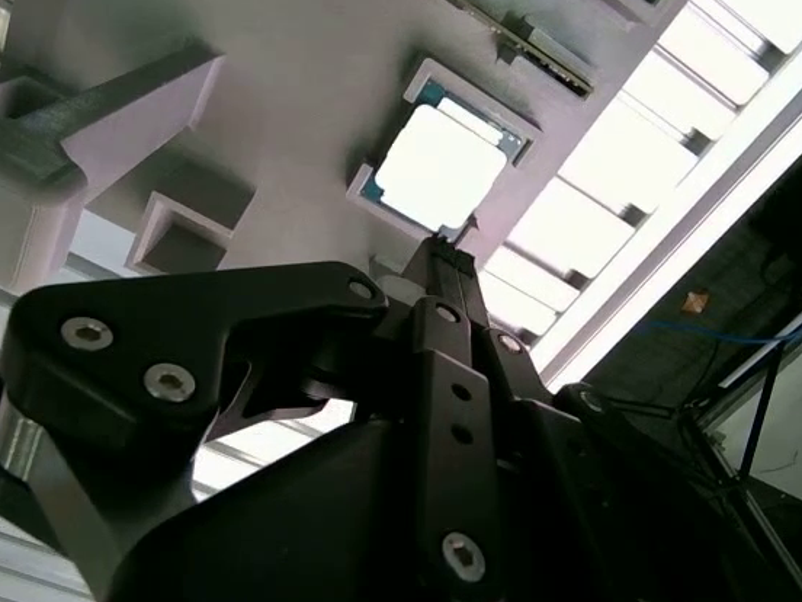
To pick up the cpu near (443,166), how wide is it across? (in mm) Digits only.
43
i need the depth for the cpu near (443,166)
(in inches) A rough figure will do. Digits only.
9
